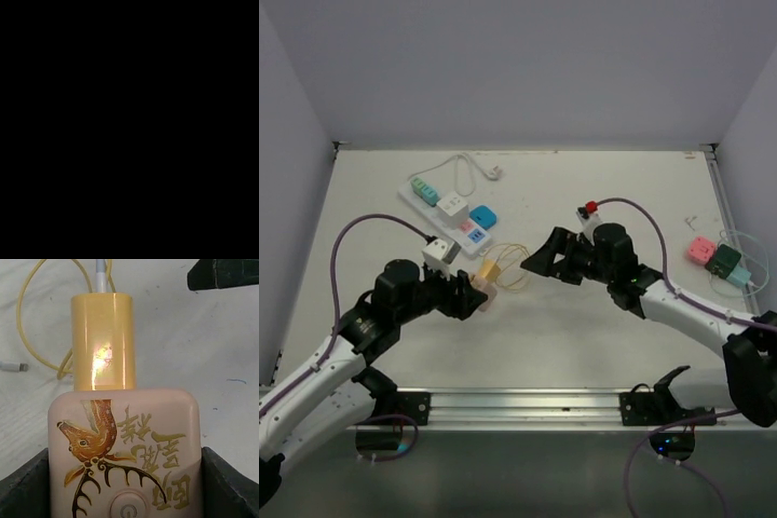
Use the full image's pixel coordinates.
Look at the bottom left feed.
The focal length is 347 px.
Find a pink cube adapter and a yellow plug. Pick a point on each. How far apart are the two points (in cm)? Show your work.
Pink cube adapter: pixel (124, 481), depth: about 12.1 cm
Yellow plug: pixel (101, 341), depth: about 13.9 cm
Gap in the image plane: about 5.2 cm
Depth gap = 13.9 - 12.1 = 1.8 cm
Distance = sqrt(gap in the image plane^2 + depth gap^2) = sqrt(5.2^2 + 1.8^2) = 5.5 cm
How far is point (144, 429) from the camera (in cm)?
12.3
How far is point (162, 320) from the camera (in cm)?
36.4
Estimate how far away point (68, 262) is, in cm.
34.4
